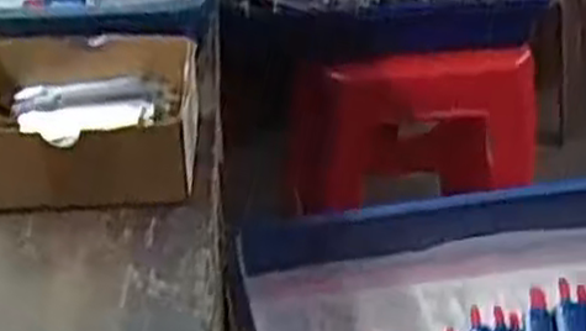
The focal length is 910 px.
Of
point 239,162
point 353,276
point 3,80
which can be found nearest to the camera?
point 3,80

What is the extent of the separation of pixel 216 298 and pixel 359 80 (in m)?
0.582

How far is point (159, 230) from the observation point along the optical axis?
0.619 meters

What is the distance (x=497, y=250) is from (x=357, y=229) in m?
0.131

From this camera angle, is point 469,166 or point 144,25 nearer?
point 144,25

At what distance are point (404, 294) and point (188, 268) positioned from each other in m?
0.250

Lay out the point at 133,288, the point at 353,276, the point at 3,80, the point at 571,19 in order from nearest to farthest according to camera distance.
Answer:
the point at 133,288, the point at 3,80, the point at 353,276, the point at 571,19

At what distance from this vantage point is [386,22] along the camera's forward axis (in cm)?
107.1

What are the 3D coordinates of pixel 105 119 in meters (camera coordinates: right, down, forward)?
(-0.140, -0.034, 0.690)

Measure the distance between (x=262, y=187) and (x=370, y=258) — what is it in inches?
24.93

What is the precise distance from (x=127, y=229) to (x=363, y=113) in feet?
2.041

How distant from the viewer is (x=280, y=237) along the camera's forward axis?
0.748 metres

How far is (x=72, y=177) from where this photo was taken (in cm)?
61.7

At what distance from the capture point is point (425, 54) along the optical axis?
3.620 feet

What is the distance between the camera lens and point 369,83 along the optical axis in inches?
44.17

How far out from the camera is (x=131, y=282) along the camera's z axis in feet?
1.911

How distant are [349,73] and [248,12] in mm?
149

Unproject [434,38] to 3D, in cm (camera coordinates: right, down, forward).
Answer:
(17.4, -15.4, 111.6)

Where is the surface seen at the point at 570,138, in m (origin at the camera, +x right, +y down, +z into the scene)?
(0.502, -0.048, 1.632)

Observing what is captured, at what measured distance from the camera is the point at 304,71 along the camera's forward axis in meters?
1.103

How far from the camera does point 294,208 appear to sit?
1.440 m

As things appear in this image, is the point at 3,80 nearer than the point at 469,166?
Yes

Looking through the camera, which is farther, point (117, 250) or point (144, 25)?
point (144, 25)
